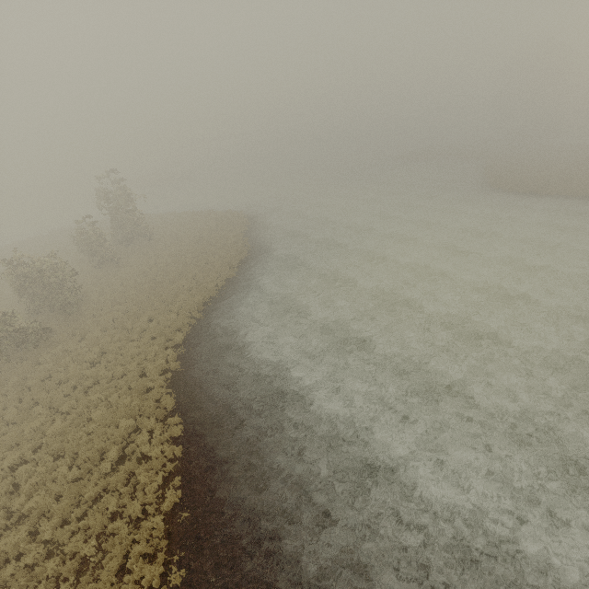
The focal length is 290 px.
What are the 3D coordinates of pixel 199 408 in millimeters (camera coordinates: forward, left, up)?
(13945, 4510, -5382)

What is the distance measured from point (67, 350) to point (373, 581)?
787 inches

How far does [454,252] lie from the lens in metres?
26.1

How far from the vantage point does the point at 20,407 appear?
14648 mm

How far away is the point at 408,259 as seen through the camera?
25.6 m

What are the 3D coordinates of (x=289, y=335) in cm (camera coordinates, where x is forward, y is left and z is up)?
(1808, 31, -251)

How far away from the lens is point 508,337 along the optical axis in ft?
54.3

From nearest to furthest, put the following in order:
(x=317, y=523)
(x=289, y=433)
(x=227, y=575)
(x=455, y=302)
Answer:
1. (x=227, y=575)
2. (x=317, y=523)
3. (x=289, y=433)
4. (x=455, y=302)

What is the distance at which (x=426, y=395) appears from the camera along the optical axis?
538 inches

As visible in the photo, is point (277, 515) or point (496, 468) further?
point (496, 468)

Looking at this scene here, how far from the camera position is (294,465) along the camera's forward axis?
11344 mm

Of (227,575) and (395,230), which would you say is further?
(395,230)

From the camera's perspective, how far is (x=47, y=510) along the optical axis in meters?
10.6

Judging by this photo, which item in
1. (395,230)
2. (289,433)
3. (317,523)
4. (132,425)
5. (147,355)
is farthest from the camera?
(395,230)

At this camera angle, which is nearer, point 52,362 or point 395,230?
point 52,362

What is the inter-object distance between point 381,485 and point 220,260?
22.0 m

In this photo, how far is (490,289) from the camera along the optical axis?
20.8 m

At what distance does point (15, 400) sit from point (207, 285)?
1294cm

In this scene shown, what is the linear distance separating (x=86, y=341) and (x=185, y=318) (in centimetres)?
593

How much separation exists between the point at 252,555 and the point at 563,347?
17572mm

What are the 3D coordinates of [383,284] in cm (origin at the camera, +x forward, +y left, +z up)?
(2244, -677, 74)
